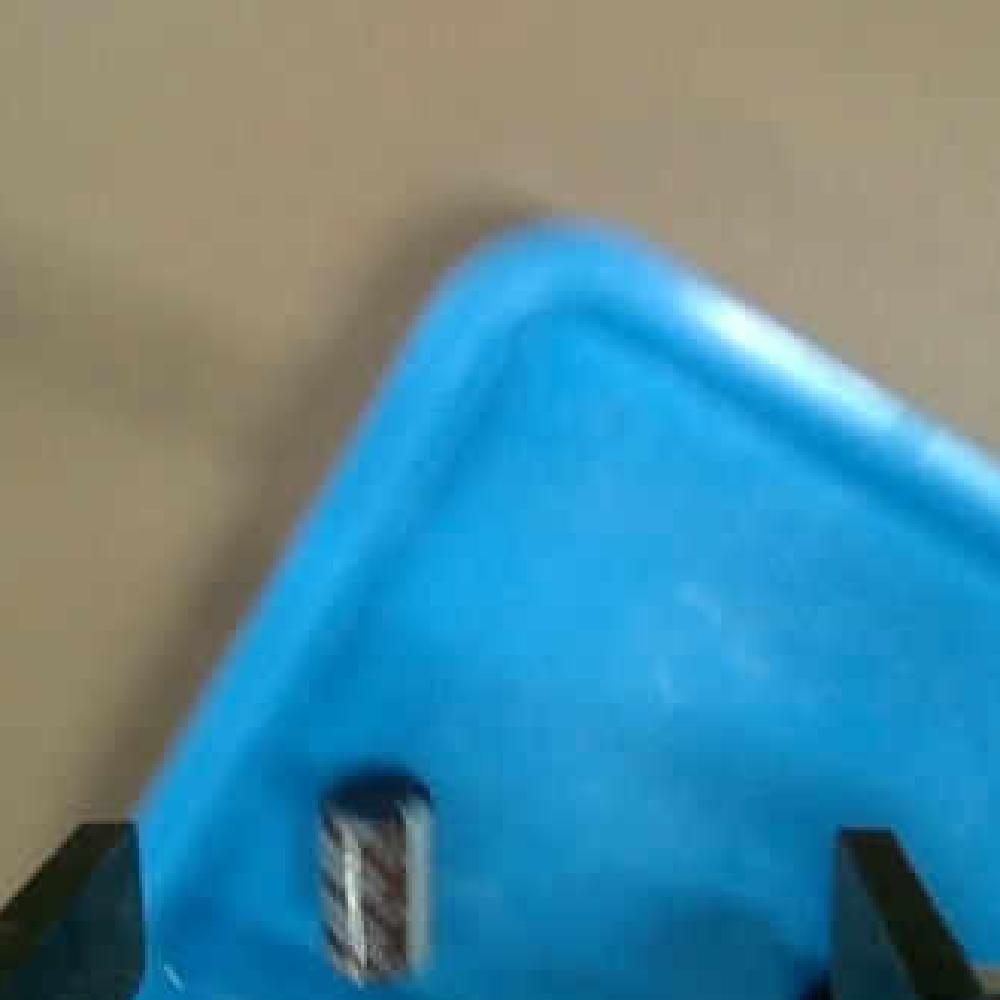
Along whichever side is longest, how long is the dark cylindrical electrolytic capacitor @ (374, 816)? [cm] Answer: 5.2 cm.
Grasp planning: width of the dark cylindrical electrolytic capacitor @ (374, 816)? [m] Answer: 0.028 m.
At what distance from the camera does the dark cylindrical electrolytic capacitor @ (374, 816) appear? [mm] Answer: 297 mm.
